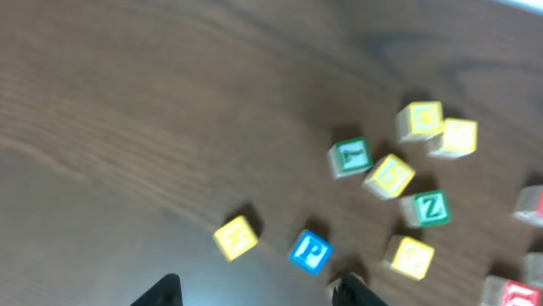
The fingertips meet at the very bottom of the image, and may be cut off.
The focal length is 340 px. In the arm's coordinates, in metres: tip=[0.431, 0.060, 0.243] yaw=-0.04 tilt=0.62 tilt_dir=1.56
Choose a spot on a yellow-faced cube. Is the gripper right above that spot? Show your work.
Yellow-faced cube: pixel (235, 236)
Spot straight below the gripper: (257, 247)
Gap right in the picture ≈ -0.020 m
Gap up in the picture ≈ 0.010 m
Picture right, in the arm's axes = (cos(yaw), sin(yaw)) = (cos(-0.04), sin(-0.04)) = (0.999, -0.040)
Picture up, in the arm's axes = (-sin(yaw), cos(yaw)) = (0.040, 0.999)
Move = gap right × picture right + gap up × picture up = -0.020 × (0.999, -0.040) + 0.010 × (0.040, 0.999) = (-0.020, 0.011) m
New position = tip + move = (0.431, 0.060) + (-0.020, 0.011) = (0.411, 0.071) m
Distance to move = √((-0.020)² + 0.011²) = 0.023 m
Lined up (within 0.02 m)? 0.023 ≥ 0.02, so no
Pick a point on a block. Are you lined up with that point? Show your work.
Block: pixel (424, 206)
Spot straight below the gripper: (257, 247)
Gap right in the picture ≈ 0.155 m
Gap up in the picture ≈ 0.039 m
Picture right, in the arm's axes = (cos(yaw), sin(yaw)) = (cos(-0.04), sin(-0.04)) = (0.999, -0.040)
Picture up, in the arm's axes = (-sin(yaw), cos(yaw)) = (0.040, 0.999)
Move = gap right × picture right + gap up × picture up = 0.155 × (0.999, -0.040) + 0.039 × (0.040, 0.999) = (0.156, 0.033) m
New position = tip + move = (0.431, 0.060) + (0.156, 0.033) = (0.587, 0.093) m
Distance to move = √(0.156² + 0.033²) = 0.159 m
Lined up (within 0.02 m)? 0.159 ≥ 0.02, so no
